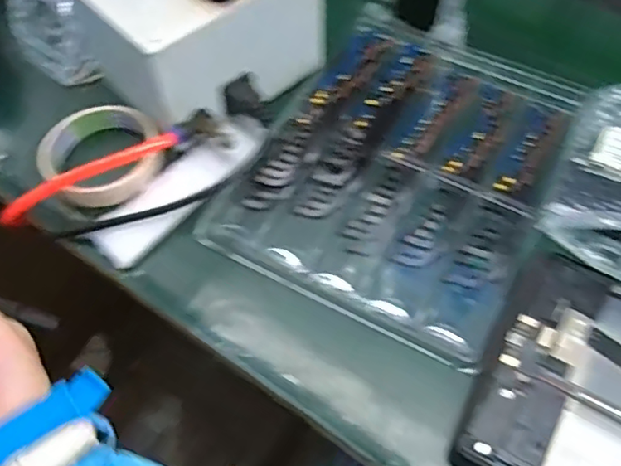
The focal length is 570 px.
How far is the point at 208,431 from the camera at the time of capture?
2.478ft

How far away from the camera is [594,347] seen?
352 mm

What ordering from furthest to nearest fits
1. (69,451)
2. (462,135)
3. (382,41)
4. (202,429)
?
(202,429) → (382,41) → (462,135) → (69,451)

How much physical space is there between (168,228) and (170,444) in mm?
452

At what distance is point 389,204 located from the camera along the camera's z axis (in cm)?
43.3

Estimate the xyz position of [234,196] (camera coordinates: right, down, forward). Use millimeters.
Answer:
(-57, -28, 435)

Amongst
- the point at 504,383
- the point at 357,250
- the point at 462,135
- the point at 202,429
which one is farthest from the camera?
the point at 202,429

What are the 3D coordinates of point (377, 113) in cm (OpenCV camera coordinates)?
(5.7, -10.1, 48.0)

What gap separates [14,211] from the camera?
0.44 meters

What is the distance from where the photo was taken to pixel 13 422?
28.3 centimetres

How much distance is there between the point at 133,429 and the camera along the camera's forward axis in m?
0.78

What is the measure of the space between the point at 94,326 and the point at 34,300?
135 millimetres

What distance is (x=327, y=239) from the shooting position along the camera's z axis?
41.9 cm

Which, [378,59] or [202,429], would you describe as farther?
[202,429]

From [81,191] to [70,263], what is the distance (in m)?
0.38

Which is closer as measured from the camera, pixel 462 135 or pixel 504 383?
pixel 504 383

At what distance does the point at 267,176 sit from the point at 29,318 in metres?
0.50

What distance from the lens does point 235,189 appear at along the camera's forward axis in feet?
1.43

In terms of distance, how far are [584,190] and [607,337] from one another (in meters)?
0.13

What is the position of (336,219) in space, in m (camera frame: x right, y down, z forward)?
(0.020, -0.010, 0.428)

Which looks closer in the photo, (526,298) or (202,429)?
(526,298)

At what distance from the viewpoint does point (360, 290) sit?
394 mm

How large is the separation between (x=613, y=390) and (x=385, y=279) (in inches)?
6.19
